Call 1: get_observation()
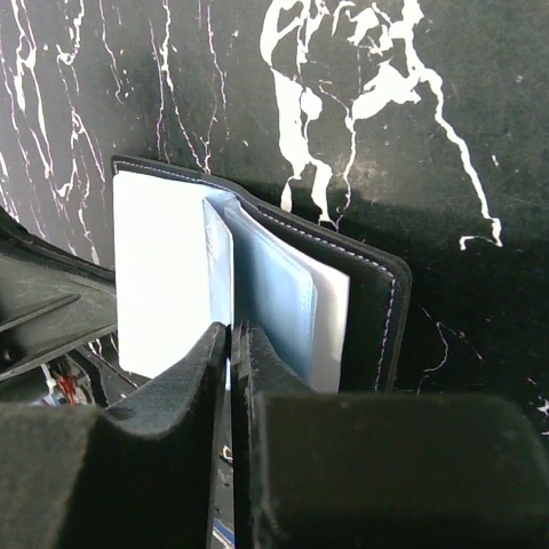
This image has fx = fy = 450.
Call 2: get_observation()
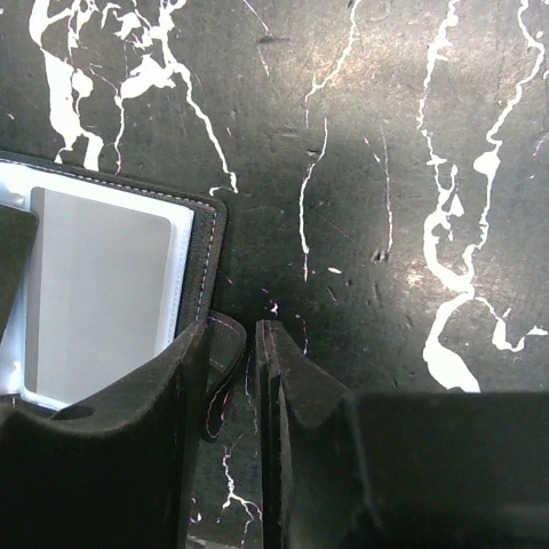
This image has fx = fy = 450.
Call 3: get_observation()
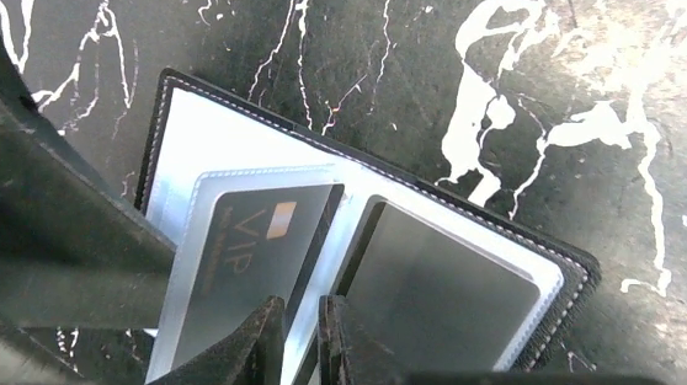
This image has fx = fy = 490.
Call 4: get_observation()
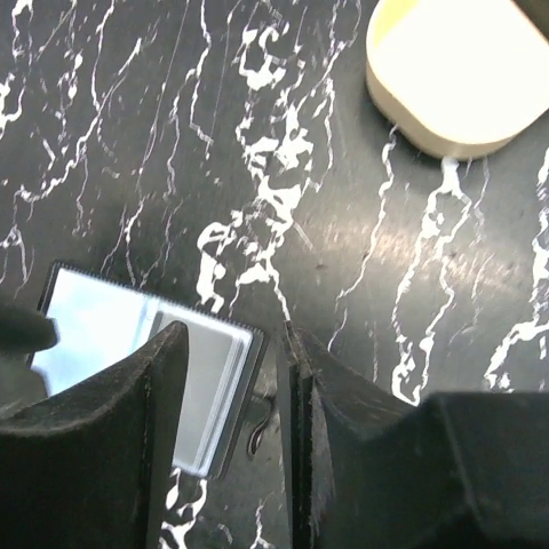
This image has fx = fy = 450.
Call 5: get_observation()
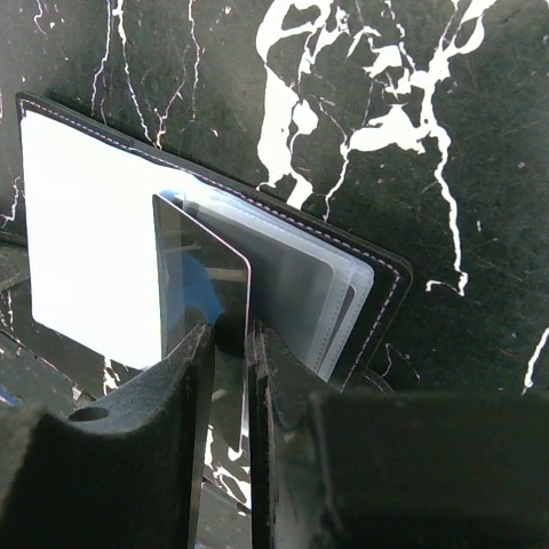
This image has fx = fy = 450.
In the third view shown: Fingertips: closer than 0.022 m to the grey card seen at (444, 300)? No
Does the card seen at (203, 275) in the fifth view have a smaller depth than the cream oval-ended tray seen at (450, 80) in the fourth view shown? Yes
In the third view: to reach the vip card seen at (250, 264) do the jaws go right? No
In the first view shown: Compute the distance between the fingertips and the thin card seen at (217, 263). Approximately 0.032 m
